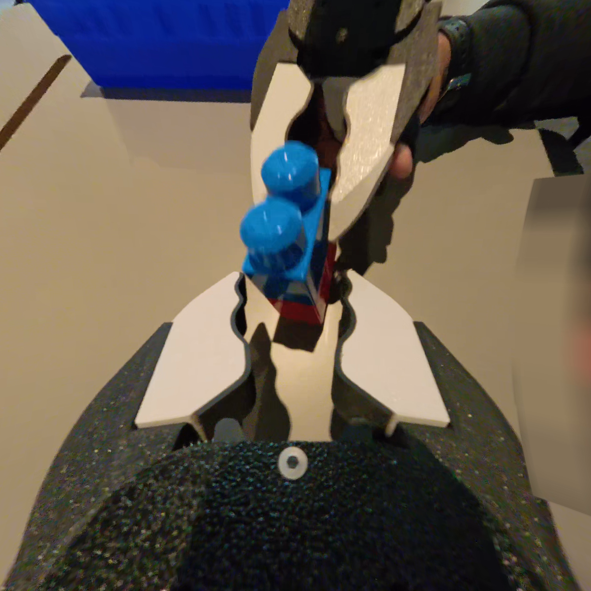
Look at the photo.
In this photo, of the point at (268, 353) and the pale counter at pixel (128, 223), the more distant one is the pale counter at pixel (128, 223).
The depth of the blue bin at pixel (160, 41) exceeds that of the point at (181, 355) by 184 mm.
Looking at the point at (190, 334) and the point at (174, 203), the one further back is the point at (174, 203).
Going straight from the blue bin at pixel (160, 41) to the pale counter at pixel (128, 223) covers 203 mm.
